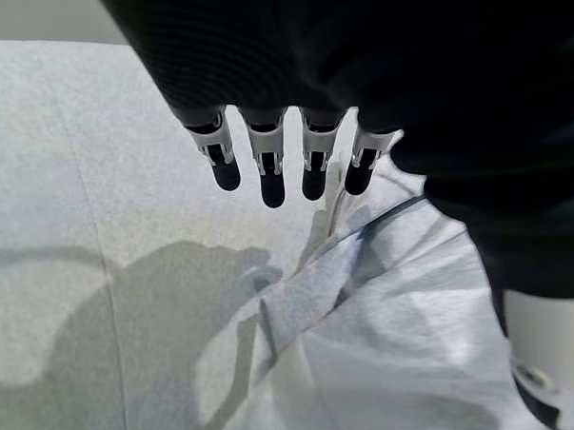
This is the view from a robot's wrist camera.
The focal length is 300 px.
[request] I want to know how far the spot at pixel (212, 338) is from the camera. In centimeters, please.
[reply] 22.8 cm
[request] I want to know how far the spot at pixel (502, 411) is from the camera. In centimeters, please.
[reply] 13.7 cm
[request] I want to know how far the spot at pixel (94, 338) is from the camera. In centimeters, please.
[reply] 20.4 cm
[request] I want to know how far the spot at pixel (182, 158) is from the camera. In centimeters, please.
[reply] 26.9 cm
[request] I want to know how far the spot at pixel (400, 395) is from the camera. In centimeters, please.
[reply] 16.0 cm
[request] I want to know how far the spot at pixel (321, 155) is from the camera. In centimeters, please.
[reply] 14.9 cm
